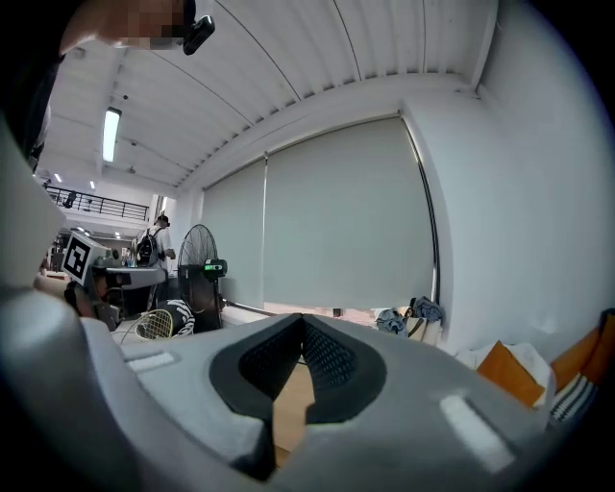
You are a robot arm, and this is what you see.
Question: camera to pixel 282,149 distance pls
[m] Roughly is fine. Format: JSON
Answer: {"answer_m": 1.7}

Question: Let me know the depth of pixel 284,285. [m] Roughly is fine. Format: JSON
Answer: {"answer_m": 1.5}

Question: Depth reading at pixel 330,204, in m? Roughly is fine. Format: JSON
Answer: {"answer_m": 1.4}

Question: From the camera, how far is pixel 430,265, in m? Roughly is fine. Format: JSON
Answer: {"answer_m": 1.0}

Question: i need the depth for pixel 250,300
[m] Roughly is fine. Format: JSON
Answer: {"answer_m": 1.7}

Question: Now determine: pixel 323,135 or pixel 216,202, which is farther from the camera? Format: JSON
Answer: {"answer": "pixel 216,202"}

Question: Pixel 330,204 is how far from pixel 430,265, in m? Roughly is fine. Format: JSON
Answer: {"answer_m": 1.1}

